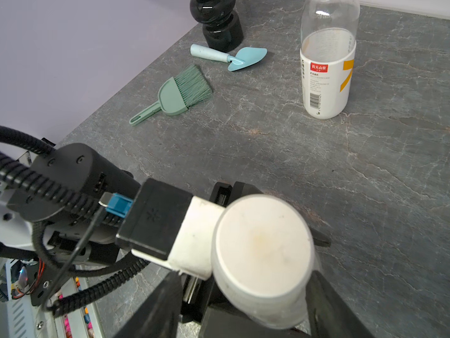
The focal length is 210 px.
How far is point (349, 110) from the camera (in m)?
0.338
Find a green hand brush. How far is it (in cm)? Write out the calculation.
Pixel: (186, 89)
Endpoints: (129, 123), (204, 78)
Size in the image = √((204 − 129)² + (123 − 78)²) = 87 px
Physical size ≈ 19.5 cm
Depth = focal length × physical size ÷ size in the image = 210 × 19.5 ÷ 87 = 47.1 cm
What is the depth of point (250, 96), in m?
0.418
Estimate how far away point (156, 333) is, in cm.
7.1
